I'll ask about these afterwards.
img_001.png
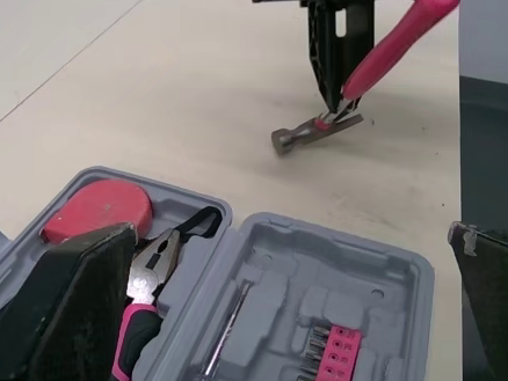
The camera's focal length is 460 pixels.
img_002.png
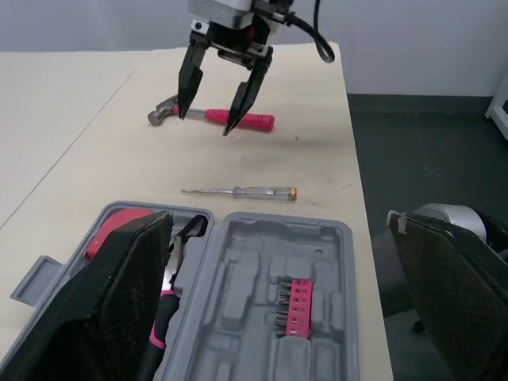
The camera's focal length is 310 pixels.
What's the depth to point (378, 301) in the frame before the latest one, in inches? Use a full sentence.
Along the camera's viewing axis, point (378, 301) in the frame before the latest one is 10.2 inches out.

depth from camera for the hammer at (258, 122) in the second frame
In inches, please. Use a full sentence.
The range from the camera to the hammer at (258, 122) in the second frame is 16.5 inches.

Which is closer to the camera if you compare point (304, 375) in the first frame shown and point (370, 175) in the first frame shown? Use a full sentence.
Between point (304, 375) in the first frame shown and point (370, 175) in the first frame shown, the one that comes first in depth is point (304, 375) in the first frame shown.

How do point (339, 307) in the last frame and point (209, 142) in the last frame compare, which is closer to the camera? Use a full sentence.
Between point (339, 307) in the last frame and point (209, 142) in the last frame, the lens is nearest to point (339, 307) in the last frame.

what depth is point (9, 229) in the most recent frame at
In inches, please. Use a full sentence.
From the look of it, point (9, 229) in the most recent frame is 12.9 inches from the camera.

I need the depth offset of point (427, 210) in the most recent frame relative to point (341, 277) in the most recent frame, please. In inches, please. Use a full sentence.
Depth-wise, point (427, 210) in the most recent frame exceeds point (341, 277) in the most recent frame by 5.0 inches.

